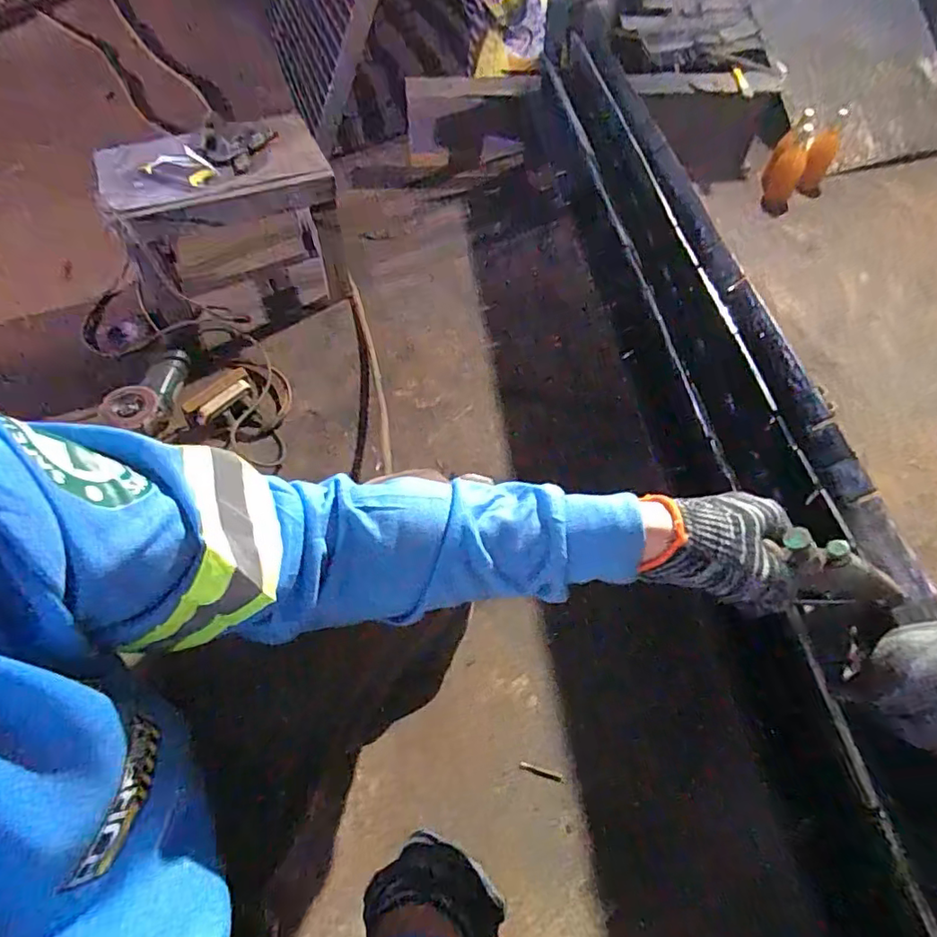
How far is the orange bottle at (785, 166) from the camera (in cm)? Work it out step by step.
Edges: (800, 129), (764, 211)
True span ≈ 22.8 cm
Apparent span = √((800 − 764)² + (211 − 129)²) = 90 px
Focal length ≈ 570 px
Depth = focal length × true span / apparent span = 570 × 22.8 / 90 = 144.4 cm
